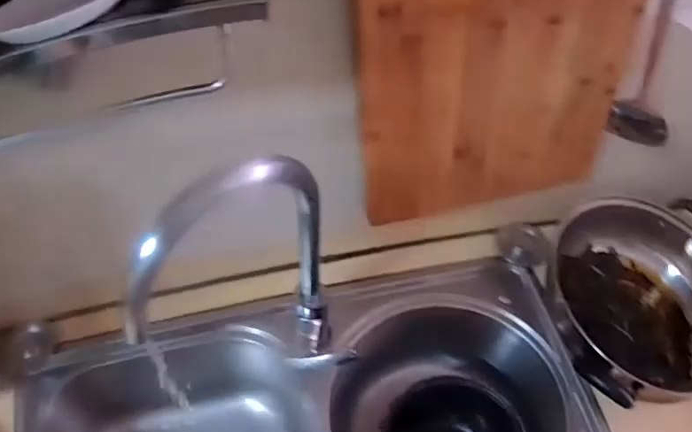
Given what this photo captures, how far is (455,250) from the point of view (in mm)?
817

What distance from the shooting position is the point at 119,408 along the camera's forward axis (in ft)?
2.596

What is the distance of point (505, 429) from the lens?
0.686 metres

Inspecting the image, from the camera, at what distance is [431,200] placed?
68.7 cm

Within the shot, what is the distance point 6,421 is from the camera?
592 mm

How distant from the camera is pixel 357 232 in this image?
0.697m

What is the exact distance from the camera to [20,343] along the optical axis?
65.3cm

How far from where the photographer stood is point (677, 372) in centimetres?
66.9

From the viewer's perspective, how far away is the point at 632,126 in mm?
685
